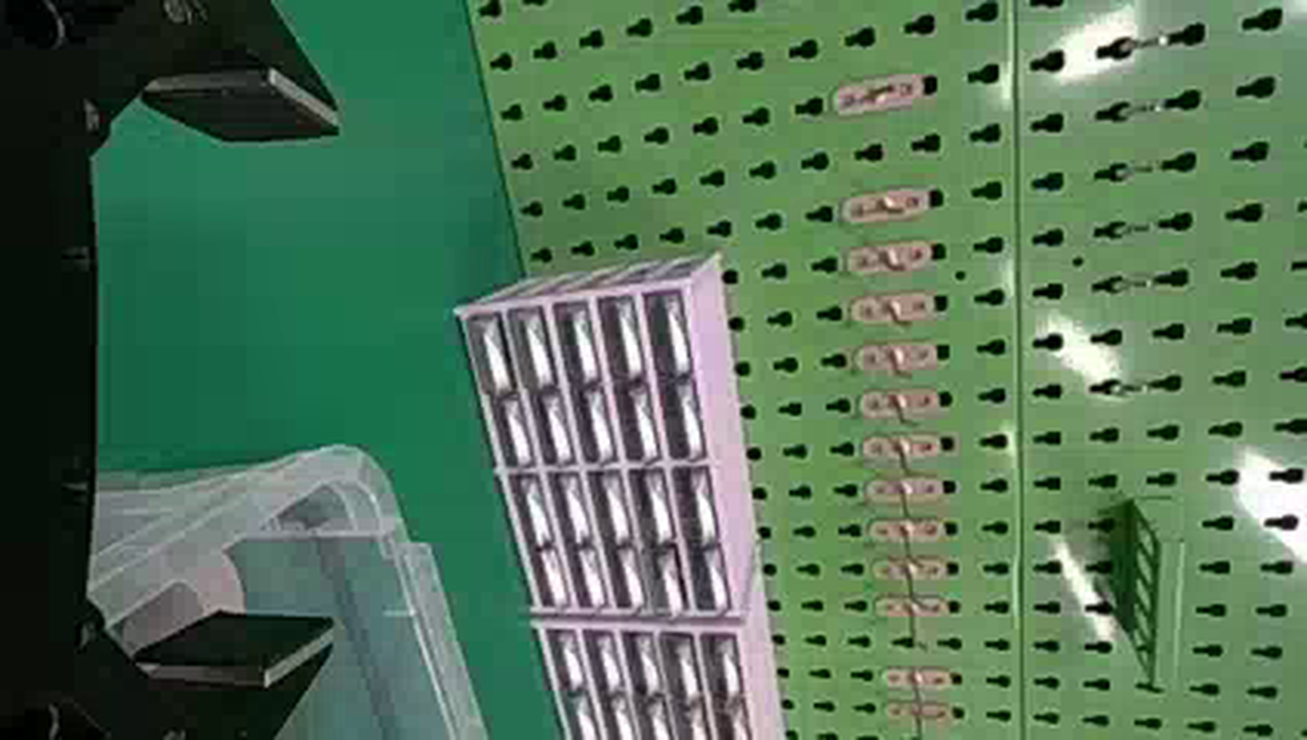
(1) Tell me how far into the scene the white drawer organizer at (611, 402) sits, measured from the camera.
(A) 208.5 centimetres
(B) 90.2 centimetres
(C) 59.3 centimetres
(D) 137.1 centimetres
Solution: C
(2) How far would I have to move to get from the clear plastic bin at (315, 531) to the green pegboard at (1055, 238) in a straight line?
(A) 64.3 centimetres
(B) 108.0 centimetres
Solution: A
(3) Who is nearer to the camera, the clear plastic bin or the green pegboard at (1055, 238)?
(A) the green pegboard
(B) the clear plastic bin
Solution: B
